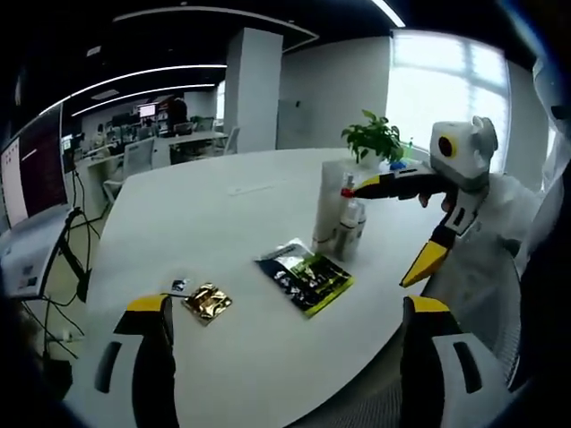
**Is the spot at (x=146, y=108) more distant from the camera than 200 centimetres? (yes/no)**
yes

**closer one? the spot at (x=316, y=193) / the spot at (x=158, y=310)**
the spot at (x=158, y=310)

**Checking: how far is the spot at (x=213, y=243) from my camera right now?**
roughly 38.5 centimetres

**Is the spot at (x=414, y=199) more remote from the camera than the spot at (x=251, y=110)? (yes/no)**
no

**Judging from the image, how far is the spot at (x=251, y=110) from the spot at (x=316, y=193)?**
roughly 262.4 centimetres

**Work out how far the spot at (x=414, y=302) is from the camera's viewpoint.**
roughly 8.4 centimetres

